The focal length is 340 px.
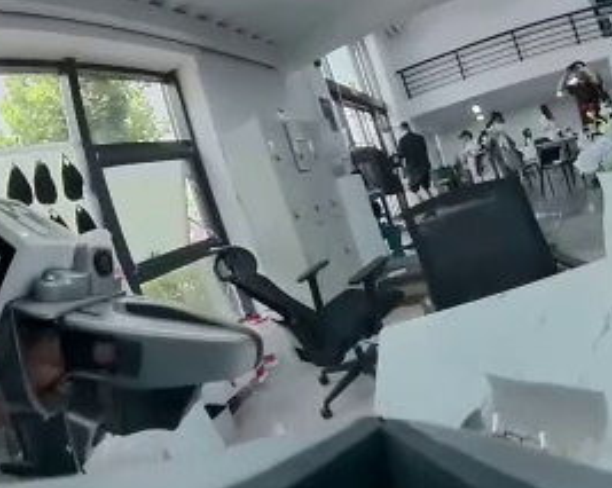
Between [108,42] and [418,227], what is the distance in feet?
7.797

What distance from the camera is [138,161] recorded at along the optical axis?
257.8 cm

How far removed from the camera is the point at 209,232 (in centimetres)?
304.9

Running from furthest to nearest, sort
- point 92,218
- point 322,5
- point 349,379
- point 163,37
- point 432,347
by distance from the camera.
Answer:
point 322,5 → point 163,37 → point 92,218 → point 349,379 → point 432,347

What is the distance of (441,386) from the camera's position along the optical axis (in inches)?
19.60

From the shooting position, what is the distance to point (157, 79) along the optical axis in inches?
110.56

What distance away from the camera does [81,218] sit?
2126 mm

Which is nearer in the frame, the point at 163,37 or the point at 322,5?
the point at 163,37

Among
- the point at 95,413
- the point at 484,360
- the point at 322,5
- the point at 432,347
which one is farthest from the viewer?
the point at 322,5

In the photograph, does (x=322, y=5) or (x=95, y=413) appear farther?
(x=322, y=5)

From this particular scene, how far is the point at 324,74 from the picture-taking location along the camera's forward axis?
4.678 meters

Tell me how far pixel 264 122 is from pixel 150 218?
44.68 inches

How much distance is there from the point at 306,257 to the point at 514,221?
1.784 meters

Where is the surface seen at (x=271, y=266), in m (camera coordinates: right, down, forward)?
(-0.283, 0.186, 2.872)

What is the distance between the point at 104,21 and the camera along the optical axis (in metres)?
2.025

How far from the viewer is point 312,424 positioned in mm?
1818

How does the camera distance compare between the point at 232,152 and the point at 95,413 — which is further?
the point at 232,152

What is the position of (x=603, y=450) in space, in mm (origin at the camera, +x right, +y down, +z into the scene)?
(298, 221, 240)

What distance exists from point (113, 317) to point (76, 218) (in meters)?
2.350

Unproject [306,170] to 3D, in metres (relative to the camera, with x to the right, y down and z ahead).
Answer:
(-0.010, -0.634, 2.998)

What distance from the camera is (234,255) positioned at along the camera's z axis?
5.373 feet

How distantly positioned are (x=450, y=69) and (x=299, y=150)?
9.135 ft

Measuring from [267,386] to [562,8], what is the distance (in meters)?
5.511
